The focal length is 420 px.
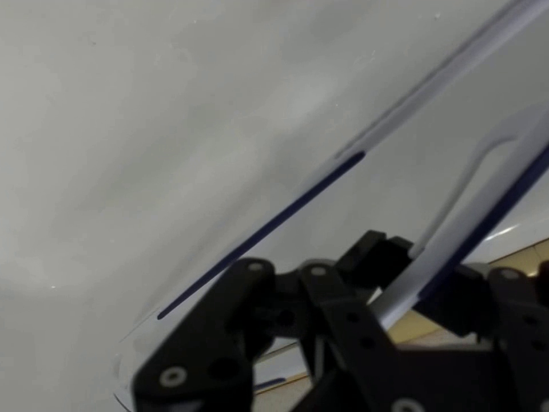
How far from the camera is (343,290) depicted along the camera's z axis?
11.4cm

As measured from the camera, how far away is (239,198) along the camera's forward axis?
41.0 cm

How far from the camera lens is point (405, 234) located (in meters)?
0.27

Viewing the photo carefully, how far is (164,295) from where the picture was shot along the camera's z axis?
0.43 m

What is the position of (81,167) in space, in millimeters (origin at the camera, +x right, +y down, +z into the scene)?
(-176, -35, 396)

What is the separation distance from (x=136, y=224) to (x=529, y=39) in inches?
15.30

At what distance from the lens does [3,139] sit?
0.37 meters

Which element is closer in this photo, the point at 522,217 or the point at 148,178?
the point at 522,217

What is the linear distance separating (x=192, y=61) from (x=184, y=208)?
0.540 feet

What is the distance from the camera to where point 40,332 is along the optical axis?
49.8cm

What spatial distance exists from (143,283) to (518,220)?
1.226 feet

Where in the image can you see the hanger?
(504, 177)

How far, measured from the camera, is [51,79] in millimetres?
326

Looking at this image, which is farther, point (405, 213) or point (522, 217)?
point (405, 213)

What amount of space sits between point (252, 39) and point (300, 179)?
12.3cm

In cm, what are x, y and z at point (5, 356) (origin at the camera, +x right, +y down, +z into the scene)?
(-28.8, 16.2, 47.0)

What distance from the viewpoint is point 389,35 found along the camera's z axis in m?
0.30

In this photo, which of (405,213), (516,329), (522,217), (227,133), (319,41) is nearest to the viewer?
(516,329)
